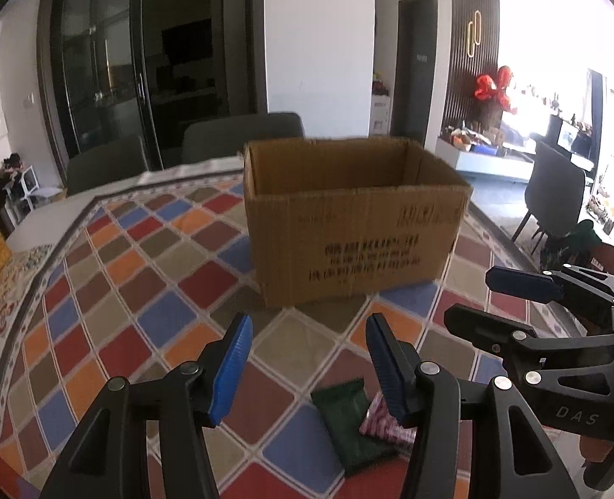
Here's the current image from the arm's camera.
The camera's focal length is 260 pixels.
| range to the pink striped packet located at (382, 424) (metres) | 0.182 |
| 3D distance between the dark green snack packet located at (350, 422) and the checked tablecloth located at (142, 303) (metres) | 0.296 |
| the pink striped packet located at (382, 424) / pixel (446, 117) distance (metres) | 2.768 |
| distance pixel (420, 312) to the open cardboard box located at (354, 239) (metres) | 0.136 |
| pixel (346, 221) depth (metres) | 0.227 |
